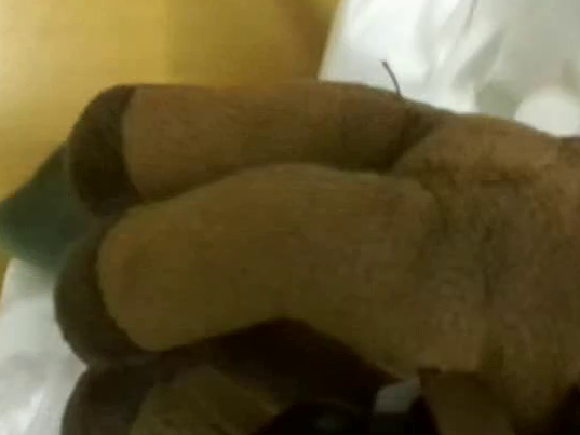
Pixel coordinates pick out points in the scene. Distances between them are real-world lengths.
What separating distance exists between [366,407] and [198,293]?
0.108 feet

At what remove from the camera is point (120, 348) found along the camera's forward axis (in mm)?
137

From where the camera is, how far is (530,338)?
11.7 cm

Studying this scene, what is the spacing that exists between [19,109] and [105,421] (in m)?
0.15

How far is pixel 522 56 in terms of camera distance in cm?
30.8

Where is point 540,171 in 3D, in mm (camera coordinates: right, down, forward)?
(39, -7, 120)

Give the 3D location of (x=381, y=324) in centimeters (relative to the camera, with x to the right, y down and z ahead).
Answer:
(1.4, 1.6, 12.0)

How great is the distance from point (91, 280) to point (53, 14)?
0.511 feet

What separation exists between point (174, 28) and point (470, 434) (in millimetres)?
213

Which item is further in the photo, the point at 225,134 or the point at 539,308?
the point at 225,134

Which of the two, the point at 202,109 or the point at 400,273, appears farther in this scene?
the point at 202,109

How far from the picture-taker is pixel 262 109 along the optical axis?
5.68 inches

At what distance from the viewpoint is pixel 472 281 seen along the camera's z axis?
118mm

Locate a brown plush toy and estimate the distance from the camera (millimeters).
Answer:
(344, 238), 120 millimeters

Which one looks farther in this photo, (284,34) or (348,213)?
(284,34)

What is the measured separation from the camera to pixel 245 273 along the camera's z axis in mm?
124

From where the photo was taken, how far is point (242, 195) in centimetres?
12.7

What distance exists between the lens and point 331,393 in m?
0.13
